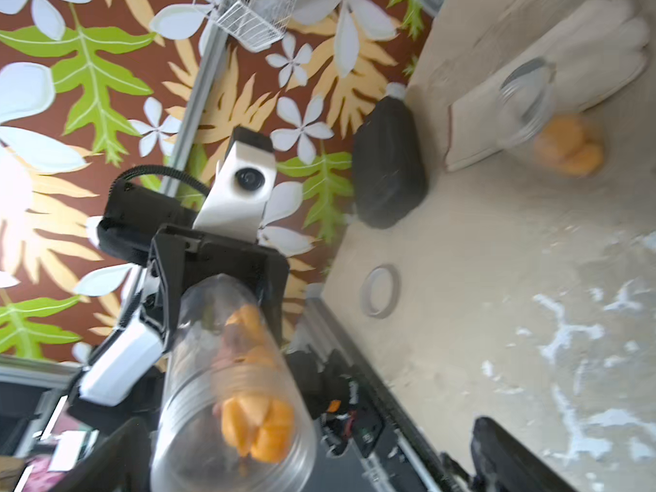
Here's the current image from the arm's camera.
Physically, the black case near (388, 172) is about 0.247 meters in length.
